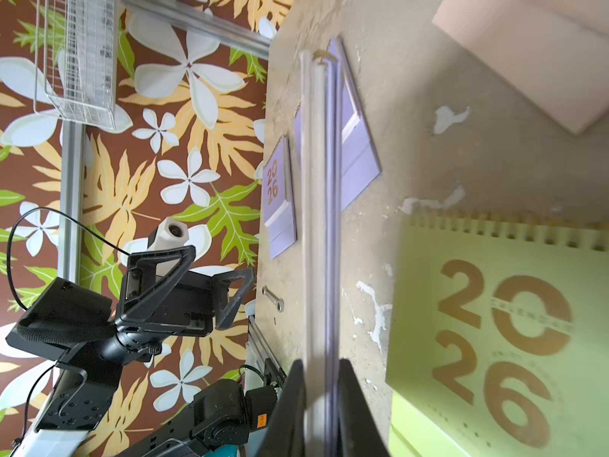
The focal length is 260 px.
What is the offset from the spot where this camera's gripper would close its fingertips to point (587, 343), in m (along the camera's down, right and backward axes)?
(-0.004, 0.117, -0.009)

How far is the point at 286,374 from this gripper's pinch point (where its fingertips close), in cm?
46.4

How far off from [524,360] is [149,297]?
291 mm

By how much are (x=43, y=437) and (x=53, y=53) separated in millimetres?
664

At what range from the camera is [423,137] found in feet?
0.731

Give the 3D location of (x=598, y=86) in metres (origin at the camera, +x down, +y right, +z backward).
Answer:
(-0.068, 0.151, -0.122)

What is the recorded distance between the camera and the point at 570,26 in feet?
0.436

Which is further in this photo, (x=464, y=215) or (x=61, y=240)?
(x=61, y=240)

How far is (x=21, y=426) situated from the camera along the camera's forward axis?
579 mm

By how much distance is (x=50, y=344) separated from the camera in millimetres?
266

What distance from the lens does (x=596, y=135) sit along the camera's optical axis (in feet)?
0.403

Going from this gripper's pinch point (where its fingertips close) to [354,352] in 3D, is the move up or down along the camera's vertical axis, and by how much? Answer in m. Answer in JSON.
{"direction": "down", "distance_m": 0.088}

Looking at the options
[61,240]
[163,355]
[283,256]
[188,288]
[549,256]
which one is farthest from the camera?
[163,355]

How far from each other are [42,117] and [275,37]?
53.5cm

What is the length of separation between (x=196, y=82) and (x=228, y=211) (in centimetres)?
32.1

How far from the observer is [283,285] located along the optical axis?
0.527 meters

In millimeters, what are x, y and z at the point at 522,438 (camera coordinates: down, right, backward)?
(101, 112, -126)

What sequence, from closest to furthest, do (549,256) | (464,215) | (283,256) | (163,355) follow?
(549,256)
(464,215)
(283,256)
(163,355)

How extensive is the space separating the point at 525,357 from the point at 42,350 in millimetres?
399

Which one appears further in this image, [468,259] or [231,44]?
[231,44]

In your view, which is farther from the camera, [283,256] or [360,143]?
[283,256]

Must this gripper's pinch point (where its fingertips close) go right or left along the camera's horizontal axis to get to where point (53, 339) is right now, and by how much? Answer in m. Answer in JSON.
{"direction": "left", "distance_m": 0.246}

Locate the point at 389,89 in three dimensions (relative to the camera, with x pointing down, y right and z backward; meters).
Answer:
(-0.136, 0.089, -0.264)

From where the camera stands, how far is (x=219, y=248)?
0.734m

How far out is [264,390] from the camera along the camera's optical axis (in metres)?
0.495

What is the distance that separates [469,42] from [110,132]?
2.361 ft

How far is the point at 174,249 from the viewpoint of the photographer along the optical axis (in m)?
0.270
